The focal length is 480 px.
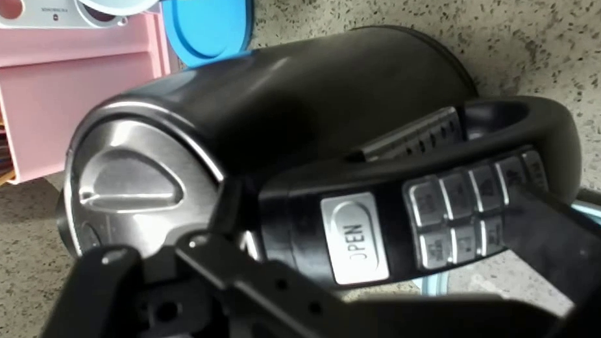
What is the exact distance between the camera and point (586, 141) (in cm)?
31.2

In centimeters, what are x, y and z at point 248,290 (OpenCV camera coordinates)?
(-1.0, 2.3, 9.1)

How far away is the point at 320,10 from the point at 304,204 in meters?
0.269

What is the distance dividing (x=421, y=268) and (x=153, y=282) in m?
0.089

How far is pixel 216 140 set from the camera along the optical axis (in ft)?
0.567

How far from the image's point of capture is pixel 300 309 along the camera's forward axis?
85 millimetres

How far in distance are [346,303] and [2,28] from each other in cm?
39.1

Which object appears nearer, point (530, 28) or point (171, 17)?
point (530, 28)

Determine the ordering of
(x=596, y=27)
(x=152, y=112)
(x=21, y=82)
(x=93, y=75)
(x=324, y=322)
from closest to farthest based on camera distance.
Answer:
(x=324, y=322)
(x=152, y=112)
(x=596, y=27)
(x=21, y=82)
(x=93, y=75)

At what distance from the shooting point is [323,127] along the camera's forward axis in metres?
0.207

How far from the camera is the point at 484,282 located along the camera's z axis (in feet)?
1.237

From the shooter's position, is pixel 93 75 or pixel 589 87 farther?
pixel 93 75

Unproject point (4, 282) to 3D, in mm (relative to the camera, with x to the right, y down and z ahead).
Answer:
(-342, 131, 549)

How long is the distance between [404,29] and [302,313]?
0.965 ft

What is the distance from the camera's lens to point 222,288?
9.7cm

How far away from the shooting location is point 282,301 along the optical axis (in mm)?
87

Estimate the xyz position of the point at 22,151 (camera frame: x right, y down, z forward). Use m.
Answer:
(-0.232, -0.015, 0.391)

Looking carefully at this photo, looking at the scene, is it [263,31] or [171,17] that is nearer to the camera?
[263,31]

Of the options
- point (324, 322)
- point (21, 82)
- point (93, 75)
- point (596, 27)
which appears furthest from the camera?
point (93, 75)

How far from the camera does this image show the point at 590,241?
12.3cm

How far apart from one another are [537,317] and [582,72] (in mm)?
261

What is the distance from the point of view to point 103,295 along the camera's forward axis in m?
0.094

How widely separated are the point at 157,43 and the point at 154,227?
344mm
